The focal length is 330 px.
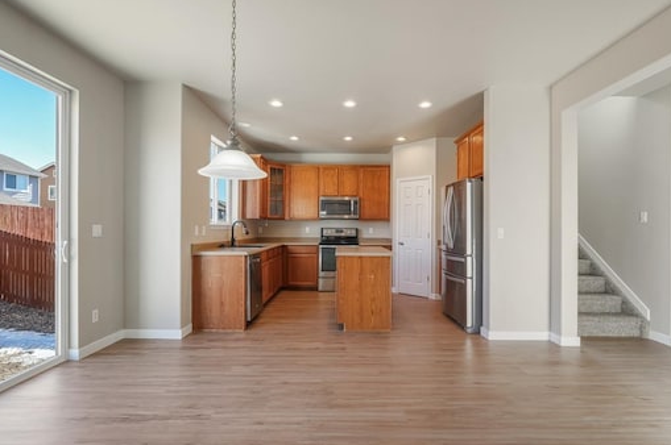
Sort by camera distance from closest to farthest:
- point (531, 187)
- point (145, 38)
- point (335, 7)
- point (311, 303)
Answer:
point (335, 7) < point (145, 38) < point (531, 187) < point (311, 303)

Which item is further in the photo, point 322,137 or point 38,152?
point 322,137

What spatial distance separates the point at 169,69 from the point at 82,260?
2.02 m

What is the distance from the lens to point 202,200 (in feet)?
14.1

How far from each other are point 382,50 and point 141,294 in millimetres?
3512

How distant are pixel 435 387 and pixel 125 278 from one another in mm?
3359

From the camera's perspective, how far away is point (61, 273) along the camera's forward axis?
10.2ft

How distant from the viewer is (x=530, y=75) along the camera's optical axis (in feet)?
11.2

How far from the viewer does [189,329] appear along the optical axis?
3.91m

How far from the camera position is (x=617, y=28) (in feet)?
8.21

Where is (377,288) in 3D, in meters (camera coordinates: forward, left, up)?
(3.98, -0.52, -0.80)

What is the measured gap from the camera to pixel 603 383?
8.35 ft

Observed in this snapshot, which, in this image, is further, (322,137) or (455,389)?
(322,137)

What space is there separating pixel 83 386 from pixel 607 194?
5.89m

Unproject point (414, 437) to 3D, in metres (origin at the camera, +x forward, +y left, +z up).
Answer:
(1.91, -0.46, -1.25)

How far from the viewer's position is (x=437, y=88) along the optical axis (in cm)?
373

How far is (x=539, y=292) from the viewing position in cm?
362

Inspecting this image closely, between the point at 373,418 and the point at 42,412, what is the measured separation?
2162mm

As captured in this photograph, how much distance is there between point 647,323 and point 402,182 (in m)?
3.97

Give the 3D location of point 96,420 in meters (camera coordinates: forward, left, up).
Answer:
(2.15, 1.49, -1.24)

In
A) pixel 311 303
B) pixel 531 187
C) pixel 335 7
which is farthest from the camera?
pixel 311 303

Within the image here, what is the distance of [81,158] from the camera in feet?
10.5

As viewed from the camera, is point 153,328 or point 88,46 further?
point 153,328
